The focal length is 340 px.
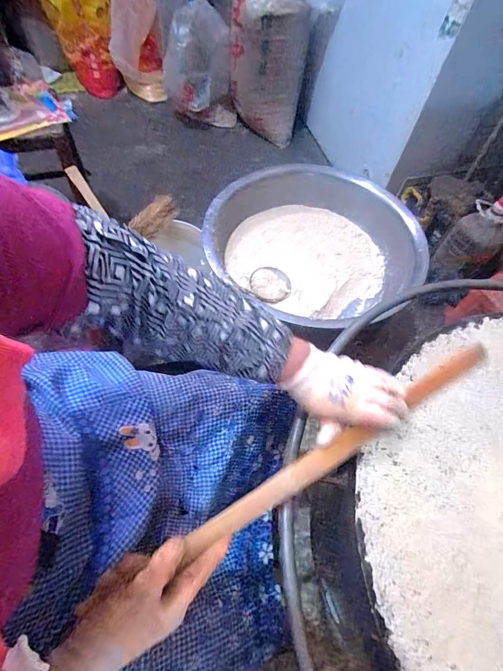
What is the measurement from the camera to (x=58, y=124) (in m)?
0.967

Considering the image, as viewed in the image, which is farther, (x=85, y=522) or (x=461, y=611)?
(x=85, y=522)

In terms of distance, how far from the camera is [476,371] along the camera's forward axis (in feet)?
1.669

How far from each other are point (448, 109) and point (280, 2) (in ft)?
2.350

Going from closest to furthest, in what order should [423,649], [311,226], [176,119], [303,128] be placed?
[423,649], [311,226], [303,128], [176,119]

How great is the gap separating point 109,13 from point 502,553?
2321 mm

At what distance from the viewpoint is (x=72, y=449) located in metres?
0.433

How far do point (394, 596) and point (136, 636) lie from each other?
26.4cm

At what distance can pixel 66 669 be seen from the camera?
0.281 metres

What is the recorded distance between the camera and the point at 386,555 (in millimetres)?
387

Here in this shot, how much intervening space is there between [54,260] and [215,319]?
6.19 inches

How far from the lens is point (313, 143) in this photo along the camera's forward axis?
153.5 centimetres

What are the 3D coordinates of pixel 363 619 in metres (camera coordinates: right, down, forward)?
(0.118, 0.300, 0.363)

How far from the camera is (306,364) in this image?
1.357 feet

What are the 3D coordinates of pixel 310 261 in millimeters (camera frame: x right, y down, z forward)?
(154, -194, 897)

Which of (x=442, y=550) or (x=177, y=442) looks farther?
(x=177, y=442)

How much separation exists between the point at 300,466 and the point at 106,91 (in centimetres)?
215.4

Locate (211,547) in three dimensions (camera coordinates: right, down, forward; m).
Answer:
(-0.043, 0.225, 0.365)

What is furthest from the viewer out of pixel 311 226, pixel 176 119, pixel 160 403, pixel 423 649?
pixel 176 119

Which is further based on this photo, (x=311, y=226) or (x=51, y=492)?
(x=311, y=226)

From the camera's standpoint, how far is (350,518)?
0.410 m

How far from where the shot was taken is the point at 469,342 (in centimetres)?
52.4

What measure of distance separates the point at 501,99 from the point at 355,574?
49.92 inches
